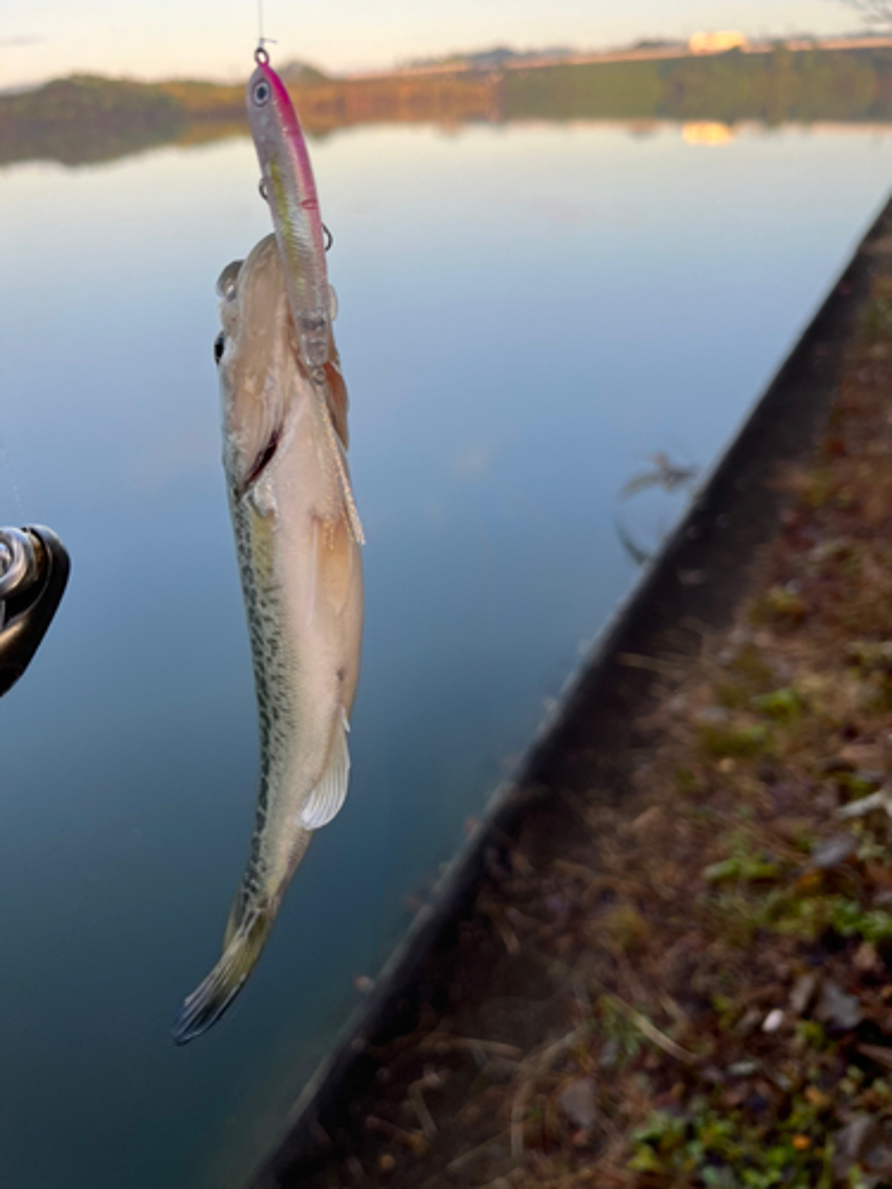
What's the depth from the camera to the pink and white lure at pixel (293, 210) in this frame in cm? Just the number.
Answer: 29.9
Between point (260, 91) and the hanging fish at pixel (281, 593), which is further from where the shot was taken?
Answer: hanging fish at pixel (281, 593)
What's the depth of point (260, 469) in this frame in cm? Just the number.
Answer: 34.5
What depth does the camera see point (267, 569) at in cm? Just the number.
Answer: 35.1
